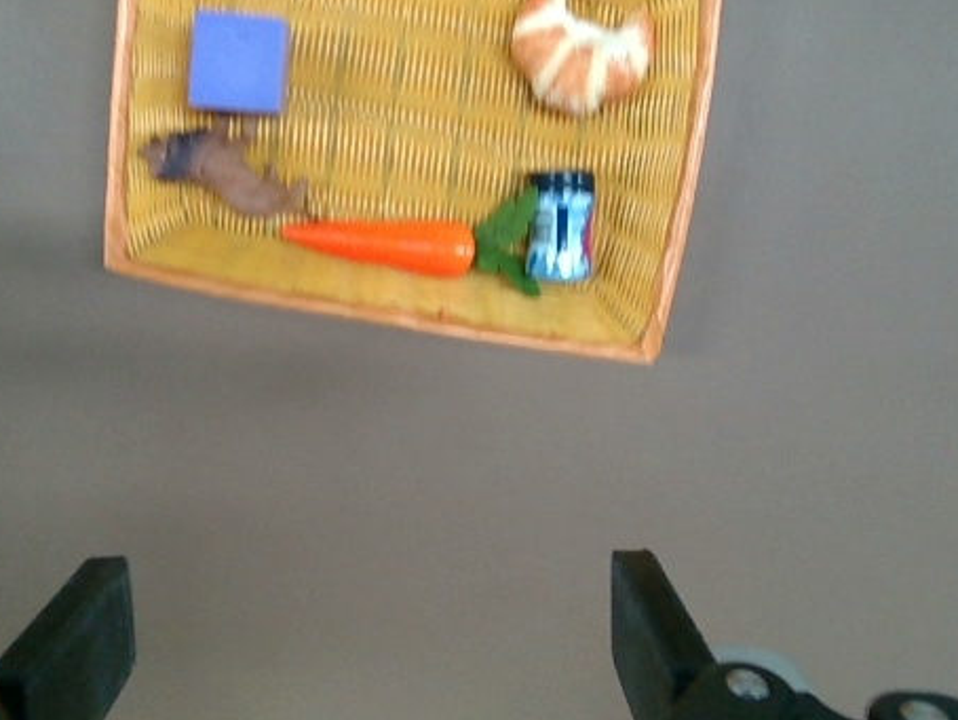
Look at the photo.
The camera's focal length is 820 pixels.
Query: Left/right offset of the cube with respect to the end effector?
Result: 11.0 cm to the left or so.
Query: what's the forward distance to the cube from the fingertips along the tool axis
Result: Around 39.6 cm forward.
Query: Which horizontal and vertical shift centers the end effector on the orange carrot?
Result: About 1.4 cm to the right and 2.4 cm up.
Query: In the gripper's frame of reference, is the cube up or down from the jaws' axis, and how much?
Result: That's 15.7 cm up, gripper frame.
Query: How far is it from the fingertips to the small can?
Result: The fingertips are 43.4 cm from the small can.
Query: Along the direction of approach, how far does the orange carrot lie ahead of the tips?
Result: Around 43.1 cm forward.
